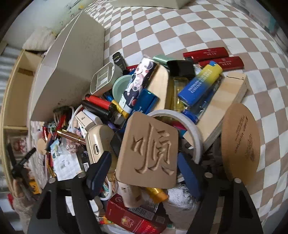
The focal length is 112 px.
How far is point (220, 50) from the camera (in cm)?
11.9
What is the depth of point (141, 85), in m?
0.138
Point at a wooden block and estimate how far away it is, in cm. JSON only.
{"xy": [225, 104], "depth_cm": 10.3}
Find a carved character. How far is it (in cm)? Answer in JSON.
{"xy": [149, 151], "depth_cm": 10.9}
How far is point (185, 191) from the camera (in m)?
0.110
